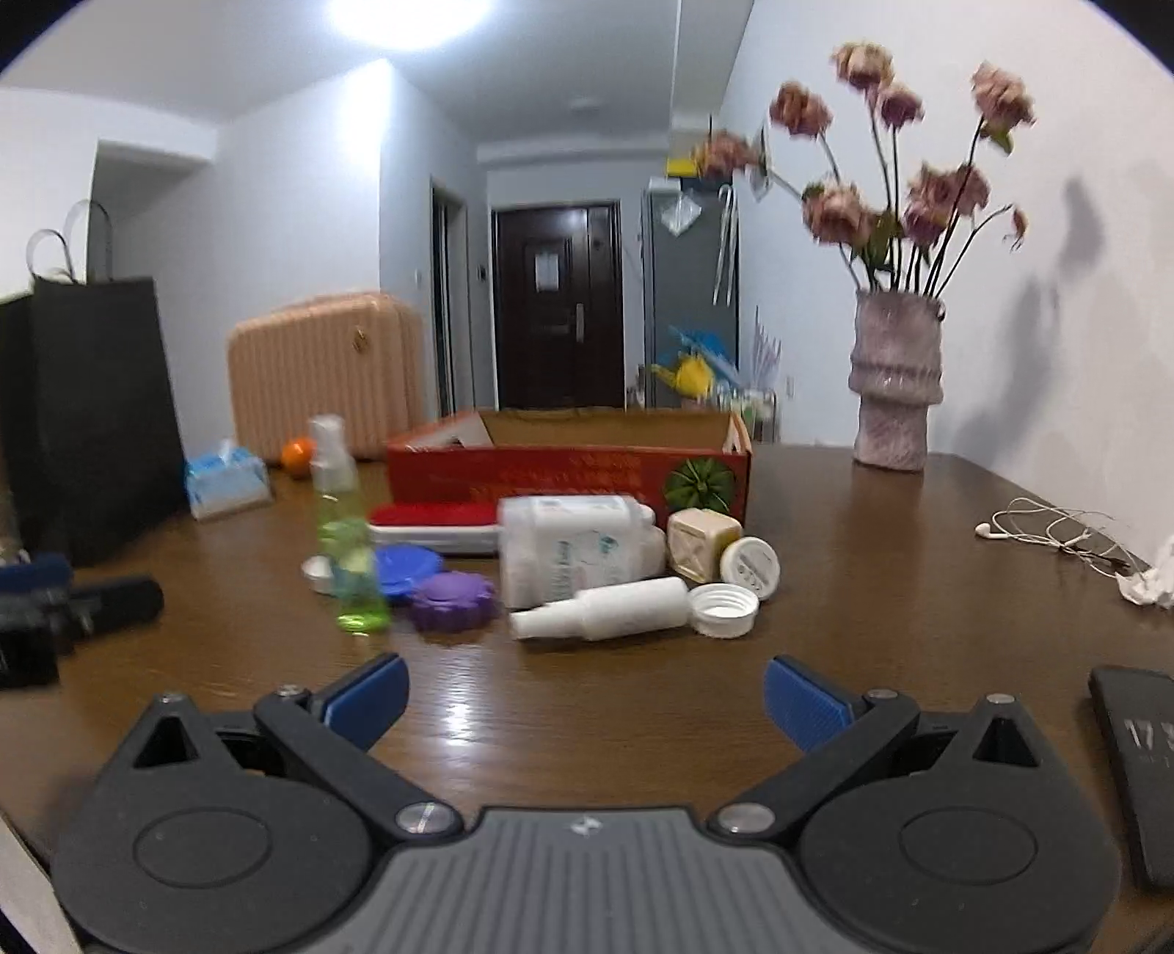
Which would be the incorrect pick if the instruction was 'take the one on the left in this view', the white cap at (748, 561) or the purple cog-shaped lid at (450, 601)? the white cap
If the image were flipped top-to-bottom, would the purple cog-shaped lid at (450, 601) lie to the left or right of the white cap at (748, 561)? left
